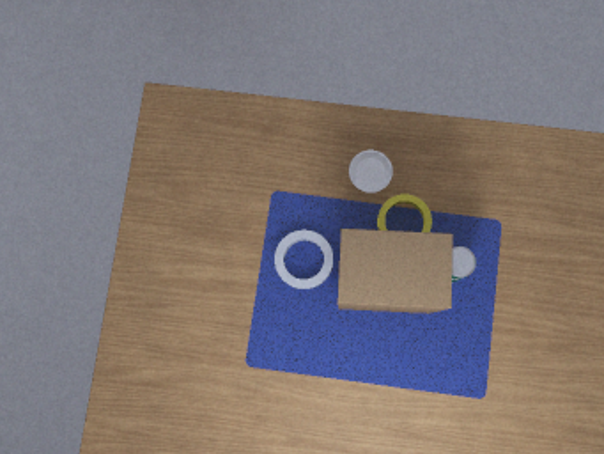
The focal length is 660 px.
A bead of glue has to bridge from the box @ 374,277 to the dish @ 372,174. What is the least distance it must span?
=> 11 cm
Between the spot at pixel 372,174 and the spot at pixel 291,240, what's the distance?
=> 20 cm
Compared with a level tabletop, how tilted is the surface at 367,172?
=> 1 degree
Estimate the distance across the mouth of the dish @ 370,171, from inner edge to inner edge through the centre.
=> 8 cm
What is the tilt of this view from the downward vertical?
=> 10 degrees
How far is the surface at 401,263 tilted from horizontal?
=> 0 degrees
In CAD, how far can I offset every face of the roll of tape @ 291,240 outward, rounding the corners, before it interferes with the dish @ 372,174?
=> 12 cm
